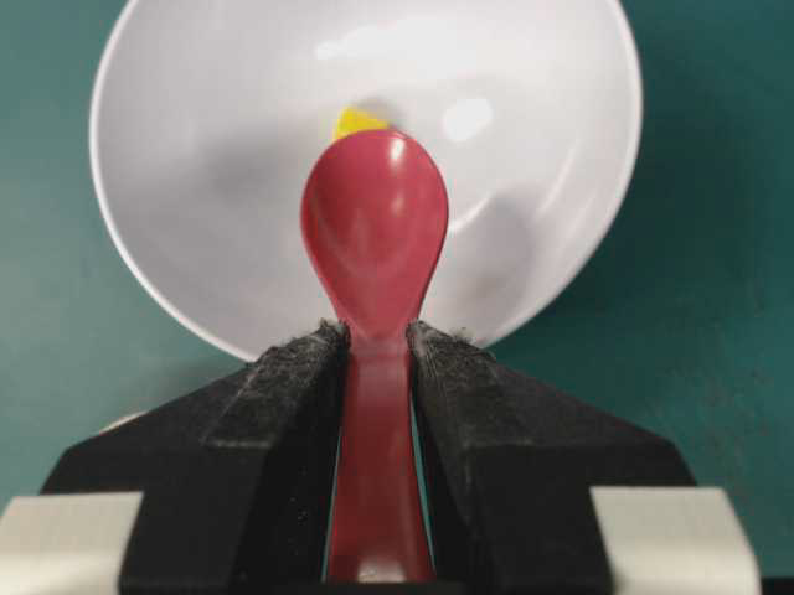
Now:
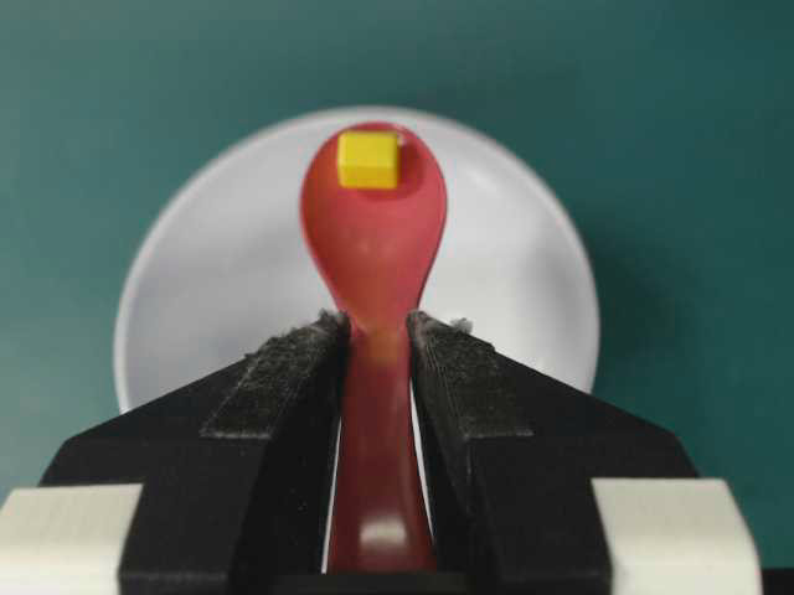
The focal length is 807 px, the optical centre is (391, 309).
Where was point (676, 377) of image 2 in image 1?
[739, 148]
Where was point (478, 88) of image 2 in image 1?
out of view
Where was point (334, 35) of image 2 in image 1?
out of view
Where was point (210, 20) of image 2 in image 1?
out of view
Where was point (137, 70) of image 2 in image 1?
out of view
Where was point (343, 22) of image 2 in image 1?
out of view
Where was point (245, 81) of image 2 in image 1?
out of view
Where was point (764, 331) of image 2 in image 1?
out of view
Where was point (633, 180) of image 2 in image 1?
out of view
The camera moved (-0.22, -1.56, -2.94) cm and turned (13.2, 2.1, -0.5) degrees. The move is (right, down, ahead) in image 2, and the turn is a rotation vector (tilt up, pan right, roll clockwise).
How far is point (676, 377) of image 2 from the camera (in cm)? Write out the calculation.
Same point in image 1: (739, 148)
Lens distortion: small
Corrected for the turn = (739, 148) rotated by (-13.2, -2.1, 0.5) degrees = (699, 340)
Disparity in y = 340 - 377 = -37 px
Pixels from centre = 340 - 309 = 31 px
Depth = (focal length * move down - pixels from centre * move ahead) / disparity = (807 * (-1.56) - 31 * (-2.94)) / (-37) = (-1258.92 - (-91.14)) / (-37) = -1167.78 / (-37) = 31.6 cm
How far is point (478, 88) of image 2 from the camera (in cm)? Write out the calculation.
Same point in image 1: out of view, so can't triangulate
Depth: about 36.1 cm
